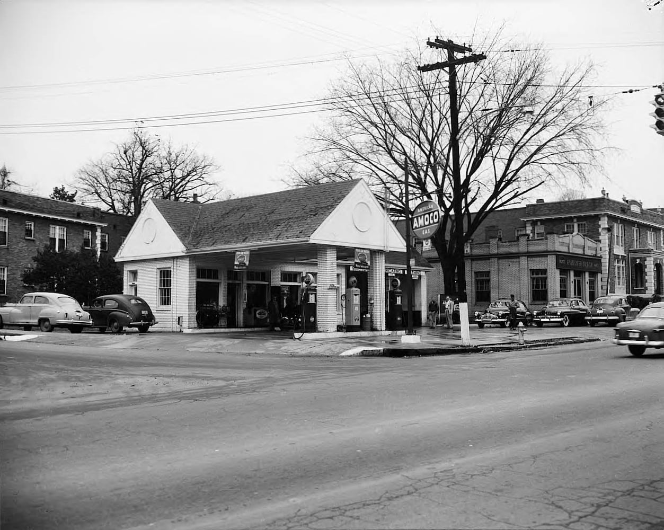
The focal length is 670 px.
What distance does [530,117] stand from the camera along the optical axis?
36.1 metres

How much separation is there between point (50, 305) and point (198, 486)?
1065 inches

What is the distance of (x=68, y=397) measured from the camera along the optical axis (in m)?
11.5

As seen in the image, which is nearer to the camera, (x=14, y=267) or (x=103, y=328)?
(x=103, y=328)

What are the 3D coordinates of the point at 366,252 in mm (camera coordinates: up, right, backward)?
(512, 1358, -26500)

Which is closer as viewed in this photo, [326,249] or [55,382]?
[55,382]

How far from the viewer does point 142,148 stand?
64000mm

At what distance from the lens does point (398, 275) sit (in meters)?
39.9

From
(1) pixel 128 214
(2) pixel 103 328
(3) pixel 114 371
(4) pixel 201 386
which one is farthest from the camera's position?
(1) pixel 128 214

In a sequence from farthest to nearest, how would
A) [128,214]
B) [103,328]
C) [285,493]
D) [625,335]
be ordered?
[128,214] > [103,328] > [625,335] > [285,493]

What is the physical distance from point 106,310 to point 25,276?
1450 centimetres

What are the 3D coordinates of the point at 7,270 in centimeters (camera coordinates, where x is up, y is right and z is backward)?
(-33, -2157, -4469)

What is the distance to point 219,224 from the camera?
30.4m

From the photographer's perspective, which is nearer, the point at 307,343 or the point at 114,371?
the point at 114,371

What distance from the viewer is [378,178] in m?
40.0

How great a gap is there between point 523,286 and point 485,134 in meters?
17.0

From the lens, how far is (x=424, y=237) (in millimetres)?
24078

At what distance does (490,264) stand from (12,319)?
33.9 m

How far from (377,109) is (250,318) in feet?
47.4

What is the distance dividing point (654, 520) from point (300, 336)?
1962 centimetres

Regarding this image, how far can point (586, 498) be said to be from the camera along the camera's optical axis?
5.59m

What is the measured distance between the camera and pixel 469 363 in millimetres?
16703

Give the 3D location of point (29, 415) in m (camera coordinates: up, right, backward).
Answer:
(-2.16, -4.35, -9.67)
